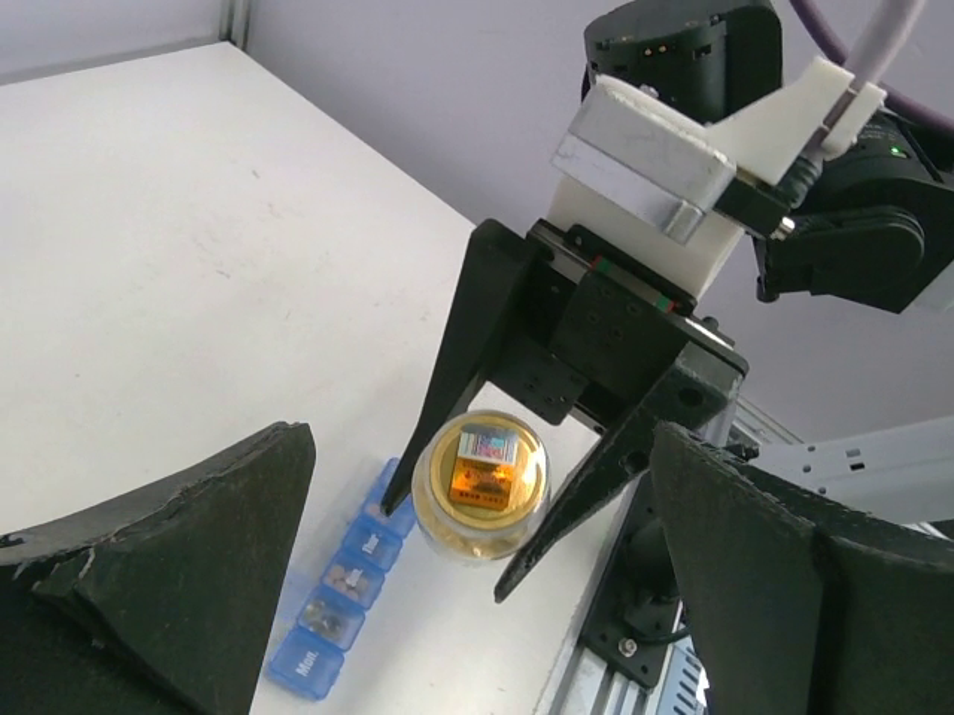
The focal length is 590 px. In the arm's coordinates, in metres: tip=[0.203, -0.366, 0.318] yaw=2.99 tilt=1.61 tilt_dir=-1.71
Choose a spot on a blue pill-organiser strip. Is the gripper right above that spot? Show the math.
Blue pill-organiser strip: pixel (306, 663)
Spot straight below the gripper: (288, 682)
Gap right in the picture: about 0.008 m
Gap up in the picture: about 0.010 m
Picture right, in the arm's axes = (cos(yaw), sin(yaw)) = (cos(2.99), sin(2.99)) = (-0.989, 0.151)
Picture up, in the arm's axes = (-sin(yaw), cos(yaw)) = (-0.151, -0.989)
Move = gap right * picture right + gap up * picture up = 0.008 * (-0.989, 0.151) + 0.010 * (-0.151, -0.989) = (-0.009, -0.009) m
Goal = tip + move = (0.203, -0.366) + (-0.009, -0.009) = (0.194, -0.375) m
Length of the move = sqrt((-0.009)^2 + (-0.009)^2) = 0.013 m
Lined up (within 0.02 m)? 0.013 < 0.02, so yes
